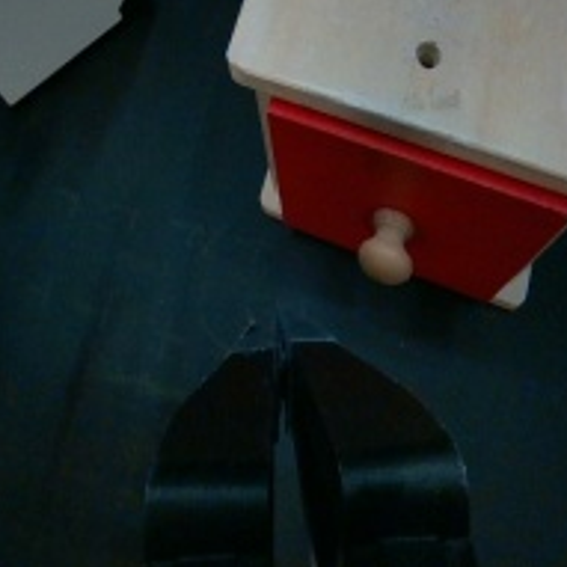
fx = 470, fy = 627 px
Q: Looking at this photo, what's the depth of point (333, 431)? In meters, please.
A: About 0.082 meters from the camera.
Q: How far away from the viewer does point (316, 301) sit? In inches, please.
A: 10.4 inches.
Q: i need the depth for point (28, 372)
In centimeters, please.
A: The camera is 27.6 centimeters from point (28, 372).
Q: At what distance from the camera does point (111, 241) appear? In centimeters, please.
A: The depth is 28.9 centimeters.
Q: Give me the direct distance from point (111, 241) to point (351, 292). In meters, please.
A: It's about 0.151 meters.
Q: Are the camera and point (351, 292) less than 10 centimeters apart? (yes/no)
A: no
